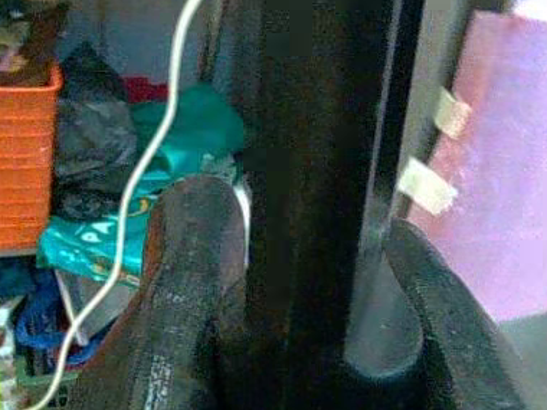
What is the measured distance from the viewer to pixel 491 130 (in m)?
0.554

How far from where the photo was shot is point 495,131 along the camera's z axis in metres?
0.556

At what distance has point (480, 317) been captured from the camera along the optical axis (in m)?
0.068

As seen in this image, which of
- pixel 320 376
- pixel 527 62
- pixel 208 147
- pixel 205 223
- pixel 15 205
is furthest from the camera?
pixel 208 147

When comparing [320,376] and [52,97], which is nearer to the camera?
[320,376]

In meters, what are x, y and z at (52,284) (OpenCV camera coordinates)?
(-0.311, 0.111, 0.807)

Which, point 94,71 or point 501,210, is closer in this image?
point 501,210

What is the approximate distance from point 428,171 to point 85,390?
1.840ft

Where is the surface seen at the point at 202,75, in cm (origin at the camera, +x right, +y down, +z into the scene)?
(-12.6, -22.5, 102.2)

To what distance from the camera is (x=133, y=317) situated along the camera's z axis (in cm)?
6.4

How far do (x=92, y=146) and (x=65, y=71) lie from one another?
0.124 meters

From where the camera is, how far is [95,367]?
0.061 meters

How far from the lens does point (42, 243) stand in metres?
0.679

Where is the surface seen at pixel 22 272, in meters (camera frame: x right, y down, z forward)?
(-0.347, 0.093, 0.790)

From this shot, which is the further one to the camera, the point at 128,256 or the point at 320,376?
the point at 128,256

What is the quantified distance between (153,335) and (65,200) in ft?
2.252

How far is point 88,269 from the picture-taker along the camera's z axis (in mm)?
689

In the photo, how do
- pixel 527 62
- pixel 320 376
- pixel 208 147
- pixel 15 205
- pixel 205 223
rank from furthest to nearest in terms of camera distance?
pixel 208 147 > pixel 15 205 > pixel 527 62 > pixel 205 223 > pixel 320 376

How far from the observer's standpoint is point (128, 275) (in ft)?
2.258

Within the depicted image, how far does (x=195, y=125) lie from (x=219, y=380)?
813 mm

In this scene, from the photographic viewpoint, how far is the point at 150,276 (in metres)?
0.071

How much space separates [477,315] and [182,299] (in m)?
0.034

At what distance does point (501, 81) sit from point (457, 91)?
40mm
